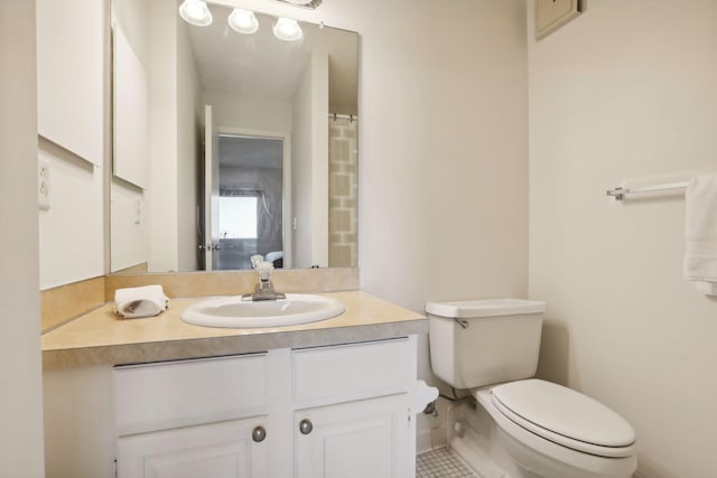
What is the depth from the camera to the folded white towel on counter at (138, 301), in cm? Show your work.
Edge pixels: (114, 306), (169, 299)
Actual size across the view: about 15.7 cm
Apparent size = sqrt((169 - 114)^2 + (306 - 299)^2) = 55 px
Focal length: about 350 px
Distance from the camera = focal length * actual size / apparent size = 350 * 15.7 / 55 = 99.9 cm
